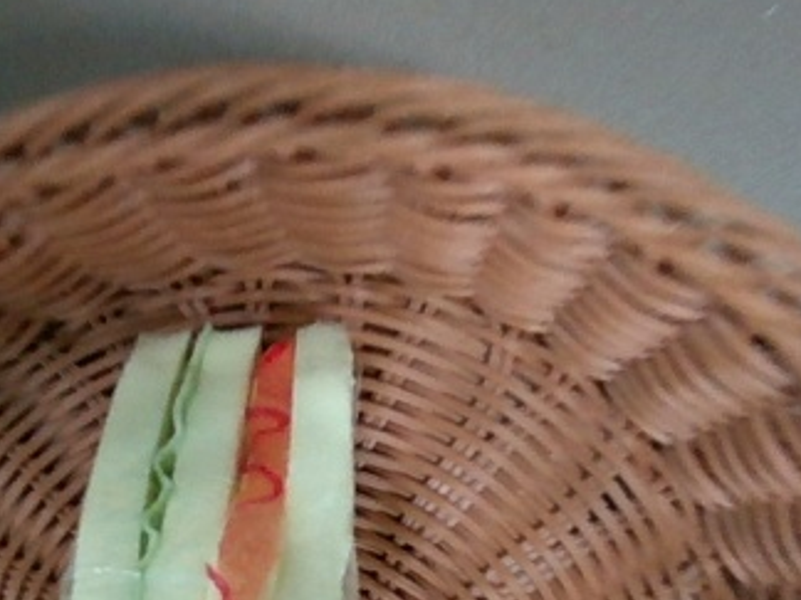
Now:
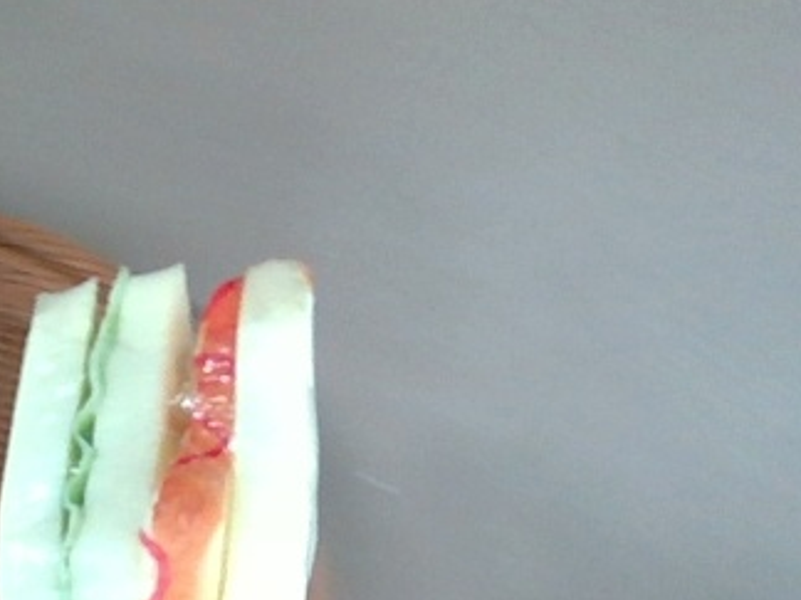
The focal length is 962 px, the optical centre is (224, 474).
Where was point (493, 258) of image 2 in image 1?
out of view
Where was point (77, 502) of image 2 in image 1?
moved
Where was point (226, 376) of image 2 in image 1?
moved
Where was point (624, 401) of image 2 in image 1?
out of view
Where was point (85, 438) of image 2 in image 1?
moved
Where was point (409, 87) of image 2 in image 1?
out of view
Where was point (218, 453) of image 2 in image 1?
moved
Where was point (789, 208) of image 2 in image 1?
out of view
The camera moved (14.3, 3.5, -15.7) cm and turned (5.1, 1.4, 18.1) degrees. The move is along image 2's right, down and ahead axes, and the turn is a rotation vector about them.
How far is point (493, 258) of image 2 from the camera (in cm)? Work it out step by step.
Match in image 1: out of view, so can't triangulate
Depth by eye ~ 36.3 cm
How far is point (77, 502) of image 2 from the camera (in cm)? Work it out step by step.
Match in image 1: it moved, so can't triangulate
Depth by eye ~ 12.8 cm
